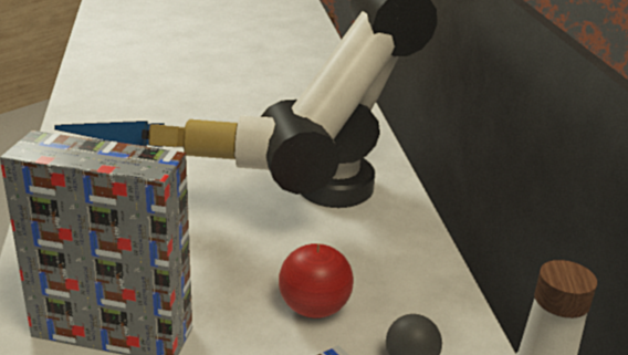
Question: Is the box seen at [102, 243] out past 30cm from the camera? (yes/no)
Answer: Yes

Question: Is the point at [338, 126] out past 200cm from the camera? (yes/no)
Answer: No

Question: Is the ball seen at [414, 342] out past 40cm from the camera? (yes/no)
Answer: Yes

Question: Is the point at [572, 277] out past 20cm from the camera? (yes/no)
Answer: Yes

